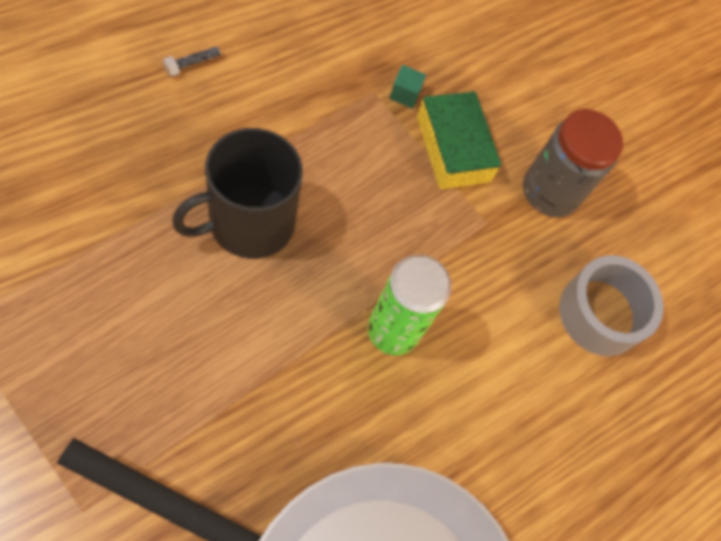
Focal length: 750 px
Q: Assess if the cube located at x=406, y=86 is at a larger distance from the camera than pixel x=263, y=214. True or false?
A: True
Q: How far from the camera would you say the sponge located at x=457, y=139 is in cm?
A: 80.3
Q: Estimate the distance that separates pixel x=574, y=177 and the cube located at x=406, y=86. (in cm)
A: 21.9
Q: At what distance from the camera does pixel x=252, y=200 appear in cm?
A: 77.9
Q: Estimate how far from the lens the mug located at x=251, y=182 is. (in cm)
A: 78.3
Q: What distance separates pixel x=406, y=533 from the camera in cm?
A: 67.7
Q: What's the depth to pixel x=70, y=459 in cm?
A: 59.9
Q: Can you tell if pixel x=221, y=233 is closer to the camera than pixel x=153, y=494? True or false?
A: False
